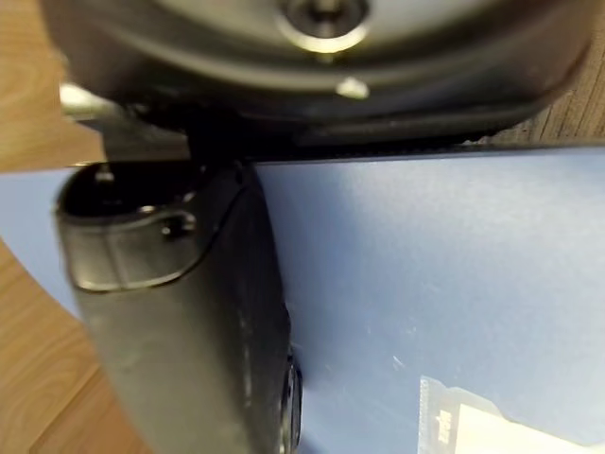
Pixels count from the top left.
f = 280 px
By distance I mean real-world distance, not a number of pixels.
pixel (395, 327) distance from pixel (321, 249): 2.9 cm
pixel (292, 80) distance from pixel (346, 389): 9.9 cm
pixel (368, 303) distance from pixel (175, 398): 4.9 cm
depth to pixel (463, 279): 6.1 cm
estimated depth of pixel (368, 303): 7.5 cm
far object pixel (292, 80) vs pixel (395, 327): Pixel (395, 327)
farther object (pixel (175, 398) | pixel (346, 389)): Pixel (346, 389)
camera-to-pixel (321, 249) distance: 7.2 cm
